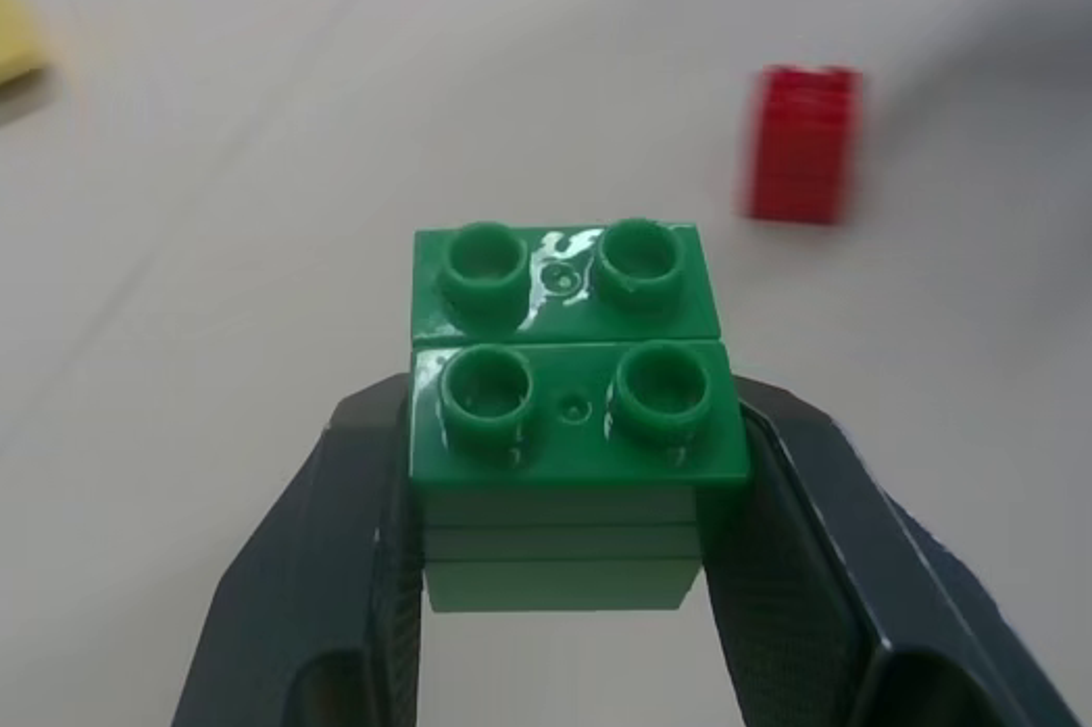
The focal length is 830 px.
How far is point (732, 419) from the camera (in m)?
0.077
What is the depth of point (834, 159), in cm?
25.4
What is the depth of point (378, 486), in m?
0.071
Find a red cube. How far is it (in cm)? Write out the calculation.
Location: (807, 107)
Edges: (794, 221), (813, 72)
Span in the image = sqrt((813 - 794)^2 + (221 - 72)^2) = 150 px
Physical span: about 4.7 cm
Depth = focal length * physical span / span in the image = 830 * 4.7 / 150 = 26.0 cm
